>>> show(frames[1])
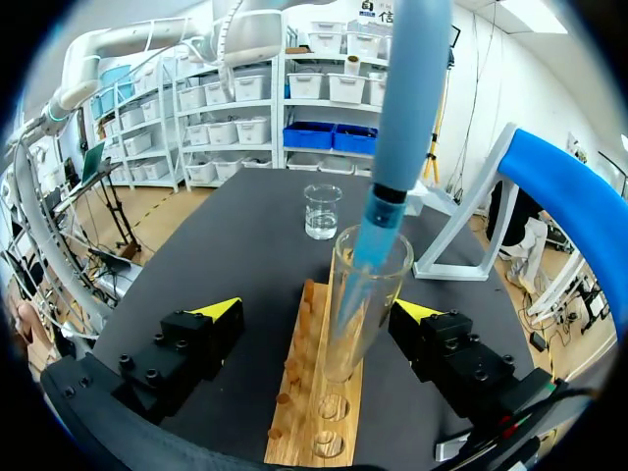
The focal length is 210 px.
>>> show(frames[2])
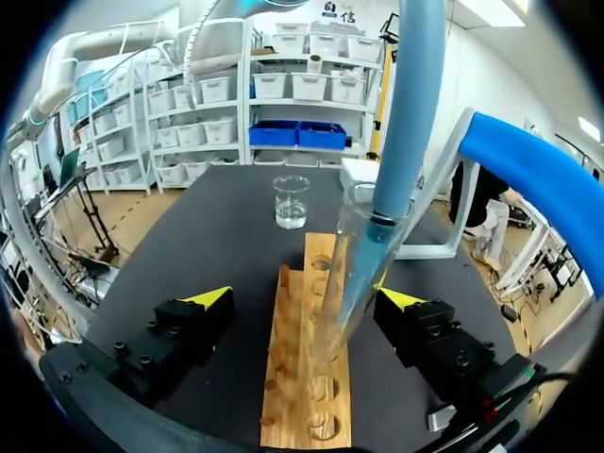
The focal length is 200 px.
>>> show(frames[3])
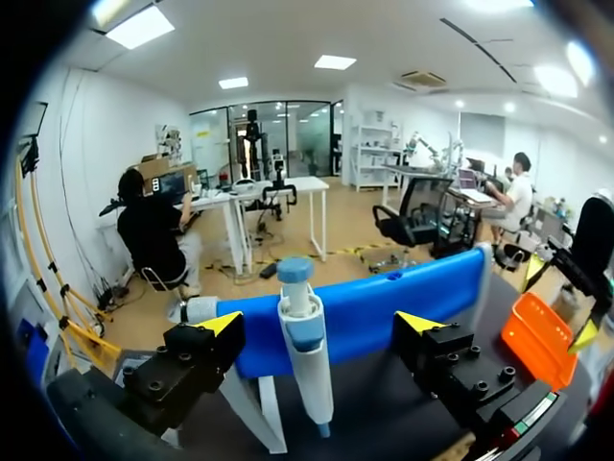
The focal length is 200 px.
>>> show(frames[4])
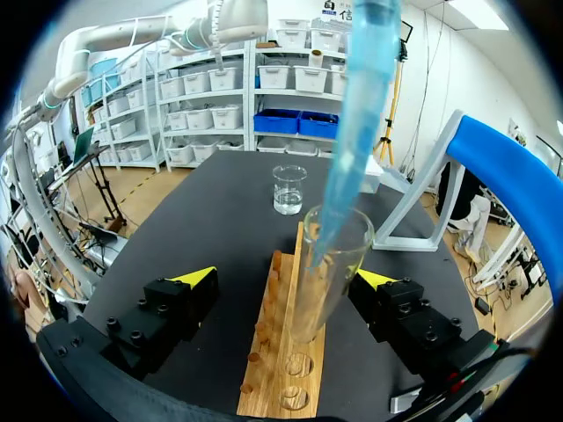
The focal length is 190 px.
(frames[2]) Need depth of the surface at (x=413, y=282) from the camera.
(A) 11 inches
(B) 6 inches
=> (A)
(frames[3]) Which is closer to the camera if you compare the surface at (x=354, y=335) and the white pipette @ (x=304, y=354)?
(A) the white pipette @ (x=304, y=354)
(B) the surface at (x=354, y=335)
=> (A)
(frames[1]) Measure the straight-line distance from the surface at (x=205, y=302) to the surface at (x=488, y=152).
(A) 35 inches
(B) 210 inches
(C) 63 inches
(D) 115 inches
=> (D)
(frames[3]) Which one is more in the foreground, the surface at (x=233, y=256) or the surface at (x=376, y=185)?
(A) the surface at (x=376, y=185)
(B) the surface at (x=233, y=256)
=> (B)
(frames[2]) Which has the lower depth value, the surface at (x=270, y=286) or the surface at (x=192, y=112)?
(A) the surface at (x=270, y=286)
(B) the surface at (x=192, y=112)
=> (A)
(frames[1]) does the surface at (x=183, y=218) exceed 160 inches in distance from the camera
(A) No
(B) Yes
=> (A)
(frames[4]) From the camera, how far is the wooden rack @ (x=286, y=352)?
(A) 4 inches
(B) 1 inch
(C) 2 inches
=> (A)
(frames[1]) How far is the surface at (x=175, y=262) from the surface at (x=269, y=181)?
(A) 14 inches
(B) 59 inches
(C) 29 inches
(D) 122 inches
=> (A)
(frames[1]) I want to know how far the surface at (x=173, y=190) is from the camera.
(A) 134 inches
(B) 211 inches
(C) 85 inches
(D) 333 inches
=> (C)
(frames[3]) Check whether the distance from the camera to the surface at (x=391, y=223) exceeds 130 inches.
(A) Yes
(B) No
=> (B)
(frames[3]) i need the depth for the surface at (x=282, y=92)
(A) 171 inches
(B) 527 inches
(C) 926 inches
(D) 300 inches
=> (A)
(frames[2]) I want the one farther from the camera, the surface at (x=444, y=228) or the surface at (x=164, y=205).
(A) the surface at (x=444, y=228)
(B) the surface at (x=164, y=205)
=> (B)
